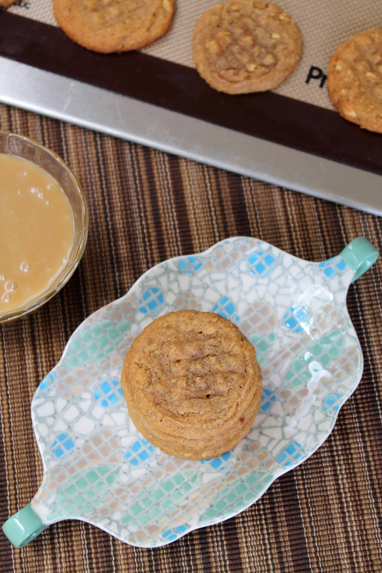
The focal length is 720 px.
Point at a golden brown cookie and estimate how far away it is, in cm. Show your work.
Location: (192, 384)
Opposite edges: (174, 313), (209, 456)
Apparent size = √((209 − 174)² + (456 − 313)²) = 147 px
Physical size ≈ 7.5 cm
Distance = focal length × physical size ÷ apparent size = 720 × 7.5 ÷ 147 = 36.7 cm
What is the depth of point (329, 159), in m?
0.440
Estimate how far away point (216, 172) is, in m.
0.444
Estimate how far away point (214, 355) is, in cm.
36.6
